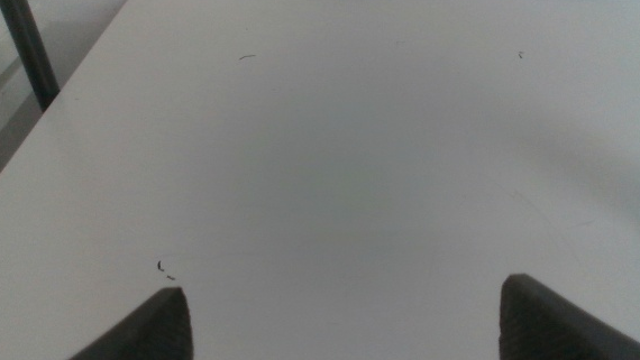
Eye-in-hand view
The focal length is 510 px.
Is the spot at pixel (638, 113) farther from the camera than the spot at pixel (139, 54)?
no
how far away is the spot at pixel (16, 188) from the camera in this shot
Somewhere near 33.8 centimeters.
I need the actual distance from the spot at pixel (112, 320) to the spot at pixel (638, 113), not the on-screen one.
40.5 centimeters or so.
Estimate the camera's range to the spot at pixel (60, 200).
It's about 33.0 centimeters away.
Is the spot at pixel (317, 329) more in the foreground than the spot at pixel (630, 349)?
no
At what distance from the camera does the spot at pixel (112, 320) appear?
Around 25.9 centimeters.
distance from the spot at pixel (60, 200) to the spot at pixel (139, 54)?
About 20.6 centimeters, straight-line.
